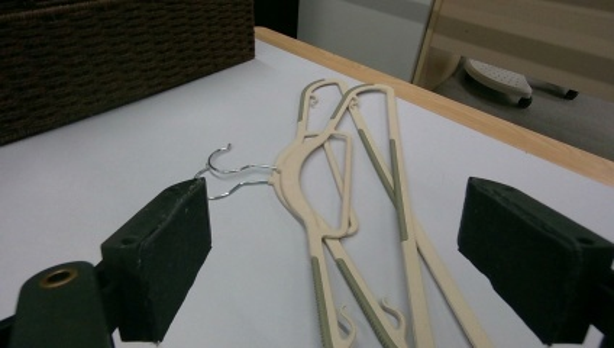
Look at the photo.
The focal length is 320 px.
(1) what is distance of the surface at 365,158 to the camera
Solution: Around 357 millimeters.
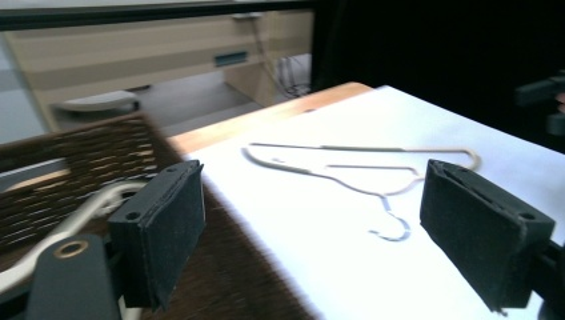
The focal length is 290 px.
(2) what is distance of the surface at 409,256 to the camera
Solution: Around 335 millimeters.
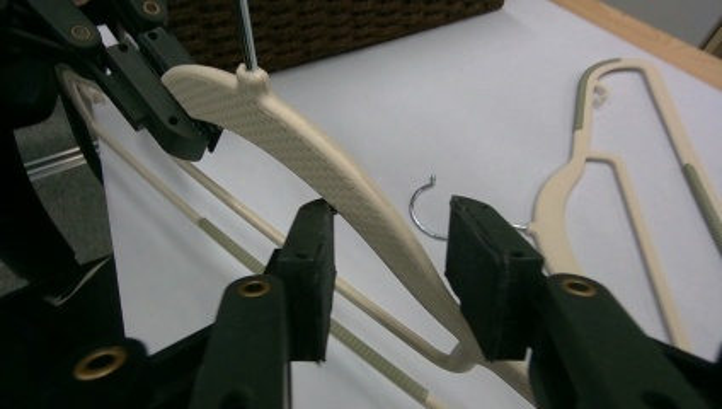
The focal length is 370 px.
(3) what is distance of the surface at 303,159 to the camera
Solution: Around 88 millimeters.
